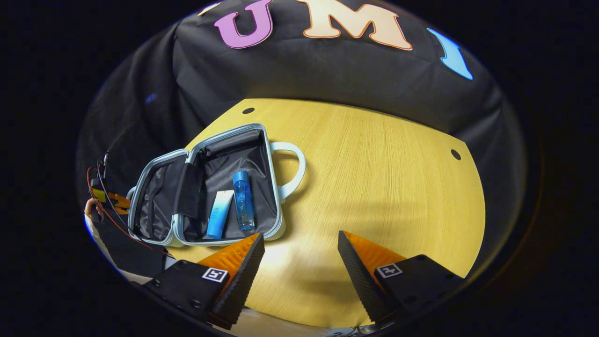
> Estimate how far from the lens the wooden table near x=374, y=187 is. I need it in cm.
The distance from the camera to the wooden table near x=374, y=187 is 31.1 cm.
> Estimate how far from the lens the surface at x=217, y=158 is. I need it in cm.
The distance from the camera to the surface at x=217, y=158 is 40.5 cm.
> Estimate how far from the lens the open suitcase near x=206, y=187 is. I need it in cm.
The distance from the camera to the open suitcase near x=206, y=187 is 33.5 cm.
> Estimate how far from the lens the surface at x=318, y=237 is. I need it in cm.
The distance from the camera to the surface at x=318, y=237 is 25.9 cm.
> Estimate how far from the lens the pale tube near x=220, y=214 is. I need it in cm.
The distance from the camera to the pale tube near x=220, y=214 is 26.7 cm.
